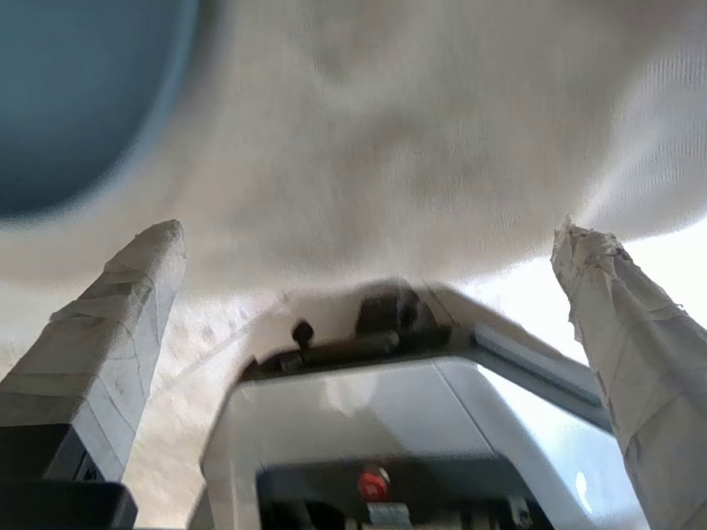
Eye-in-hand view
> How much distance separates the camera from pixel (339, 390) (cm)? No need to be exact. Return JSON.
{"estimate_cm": 49}
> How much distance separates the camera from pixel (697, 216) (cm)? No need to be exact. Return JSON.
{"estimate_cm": 16}
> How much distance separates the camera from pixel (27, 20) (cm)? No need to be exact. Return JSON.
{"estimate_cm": 18}
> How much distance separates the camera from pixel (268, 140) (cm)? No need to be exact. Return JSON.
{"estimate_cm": 17}
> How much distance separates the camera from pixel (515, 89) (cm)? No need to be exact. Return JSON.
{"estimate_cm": 13}
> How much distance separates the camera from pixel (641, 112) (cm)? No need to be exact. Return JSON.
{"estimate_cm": 12}
